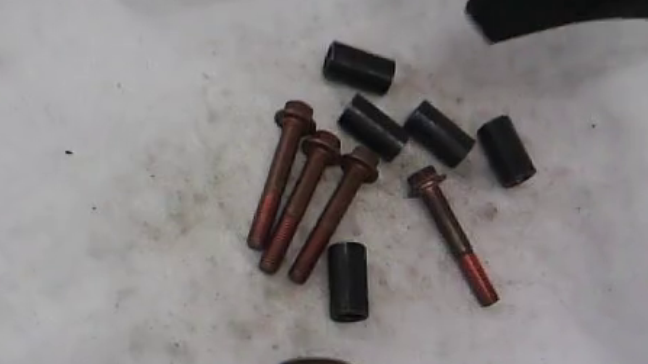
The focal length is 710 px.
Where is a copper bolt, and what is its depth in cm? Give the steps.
Pixel: (295, 119)
Endpoints: (251, 226), (303, 103)
Span in pixels = √((303 − 251)² + (226 − 103)²) = 134 px
Real span ≈ 6.5 cm
Distance from the camera = focal length × real span ÷ span in pixels = 710 × 6.5 ÷ 134 = 34.4 cm
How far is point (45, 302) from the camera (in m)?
0.293
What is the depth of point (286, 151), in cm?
33.7
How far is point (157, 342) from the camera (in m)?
0.301
